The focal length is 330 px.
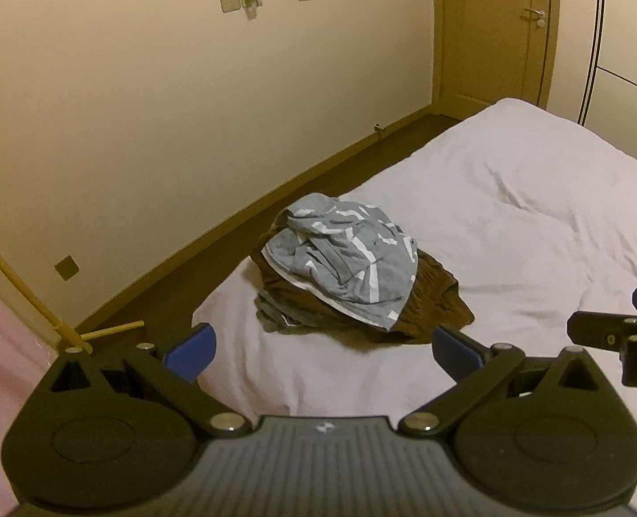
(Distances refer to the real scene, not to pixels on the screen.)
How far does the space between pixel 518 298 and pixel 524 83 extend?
5.784ft

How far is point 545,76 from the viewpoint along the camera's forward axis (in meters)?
1.398

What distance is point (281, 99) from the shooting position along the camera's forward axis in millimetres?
1266

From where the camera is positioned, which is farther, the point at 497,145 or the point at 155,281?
the point at 155,281

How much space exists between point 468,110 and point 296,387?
84.52 inches

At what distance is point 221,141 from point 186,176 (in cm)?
18.7

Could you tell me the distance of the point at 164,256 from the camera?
1.268 meters

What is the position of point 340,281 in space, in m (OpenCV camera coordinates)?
(0.030, 0.031, 0.450)

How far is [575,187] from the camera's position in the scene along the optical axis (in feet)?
2.246

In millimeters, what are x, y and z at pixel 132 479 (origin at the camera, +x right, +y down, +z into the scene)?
(-33, 38, 41)

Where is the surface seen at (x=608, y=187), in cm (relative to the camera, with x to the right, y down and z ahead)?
(87.5, -21.8, 70.0)

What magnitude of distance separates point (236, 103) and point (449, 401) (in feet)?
4.213

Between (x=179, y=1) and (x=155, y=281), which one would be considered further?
(x=155, y=281)

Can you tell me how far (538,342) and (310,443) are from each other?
55.4cm

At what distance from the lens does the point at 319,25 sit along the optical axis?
45.65 inches

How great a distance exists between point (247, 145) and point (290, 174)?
1.027 feet

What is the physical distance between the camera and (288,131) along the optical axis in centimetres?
139.6

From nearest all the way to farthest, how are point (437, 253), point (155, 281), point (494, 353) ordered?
point (494, 353), point (437, 253), point (155, 281)

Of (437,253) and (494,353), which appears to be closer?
(494,353)

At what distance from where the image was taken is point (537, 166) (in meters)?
0.743

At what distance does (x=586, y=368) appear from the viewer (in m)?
0.068

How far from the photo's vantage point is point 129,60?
0.760 m

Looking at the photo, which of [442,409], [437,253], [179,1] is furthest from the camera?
[179,1]
